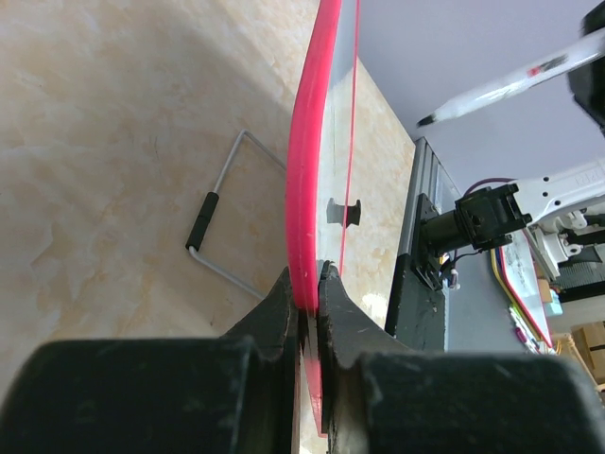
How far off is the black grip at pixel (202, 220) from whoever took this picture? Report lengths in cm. 28.1cm.
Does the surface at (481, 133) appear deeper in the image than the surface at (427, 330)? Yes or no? Yes.
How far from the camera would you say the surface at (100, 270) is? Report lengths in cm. 21.8cm.
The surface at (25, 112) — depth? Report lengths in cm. 21.5cm.
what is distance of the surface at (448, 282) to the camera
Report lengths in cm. 62.6cm.
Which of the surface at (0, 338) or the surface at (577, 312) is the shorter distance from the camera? The surface at (0, 338).
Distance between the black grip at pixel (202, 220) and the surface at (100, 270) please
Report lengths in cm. 8.2cm.
